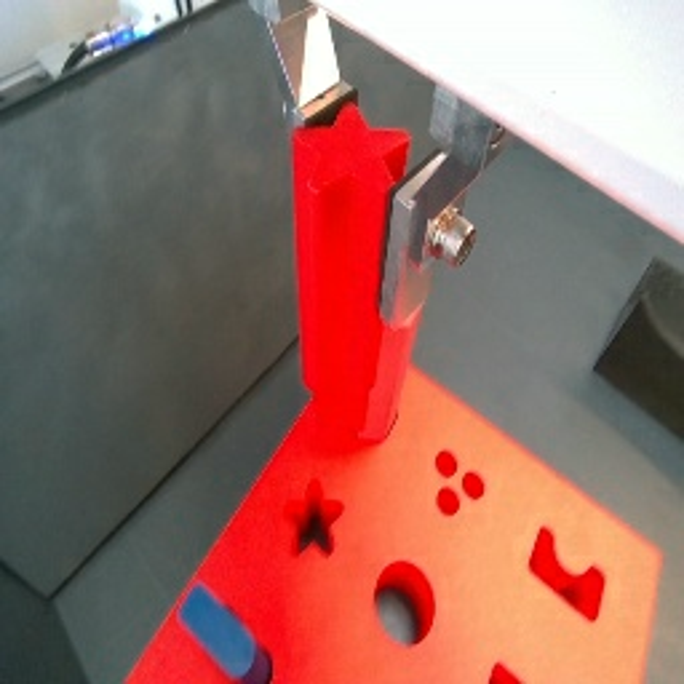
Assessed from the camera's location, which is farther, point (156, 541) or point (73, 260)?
point (156, 541)

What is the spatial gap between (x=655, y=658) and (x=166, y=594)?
334 millimetres

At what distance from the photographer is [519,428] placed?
35.4cm

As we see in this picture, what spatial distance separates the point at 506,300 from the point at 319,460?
0.244m

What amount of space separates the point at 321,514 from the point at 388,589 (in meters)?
0.061

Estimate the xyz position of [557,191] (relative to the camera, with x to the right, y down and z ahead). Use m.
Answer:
(0.267, -0.138, 0.497)

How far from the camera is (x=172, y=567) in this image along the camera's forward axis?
301 mm

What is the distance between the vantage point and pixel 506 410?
36.3 centimetres

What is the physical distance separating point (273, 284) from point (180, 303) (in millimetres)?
82

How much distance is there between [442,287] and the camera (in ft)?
1.395

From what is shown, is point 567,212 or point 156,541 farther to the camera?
point 567,212

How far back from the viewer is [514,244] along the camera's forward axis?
455mm

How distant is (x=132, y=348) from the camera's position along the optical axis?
0.307 meters

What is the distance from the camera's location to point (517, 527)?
0.267 meters

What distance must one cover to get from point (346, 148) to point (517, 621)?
22.7 centimetres

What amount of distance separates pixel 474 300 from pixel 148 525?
0.328 metres

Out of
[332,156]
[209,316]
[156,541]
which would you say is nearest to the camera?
[332,156]

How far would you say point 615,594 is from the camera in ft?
0.819

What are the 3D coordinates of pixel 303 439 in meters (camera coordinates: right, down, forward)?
(-0.021, 0.049, 0.293)

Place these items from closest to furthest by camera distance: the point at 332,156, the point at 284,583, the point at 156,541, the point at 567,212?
the point at 332,156 → the point at 284,583 → the point at 156,541 → the point at 567,212

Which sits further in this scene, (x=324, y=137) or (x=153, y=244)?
(x=153, y=244)

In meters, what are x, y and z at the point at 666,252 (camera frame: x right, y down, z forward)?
(0.363, -0.076, 0.452)

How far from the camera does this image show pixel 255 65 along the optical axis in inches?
13.82
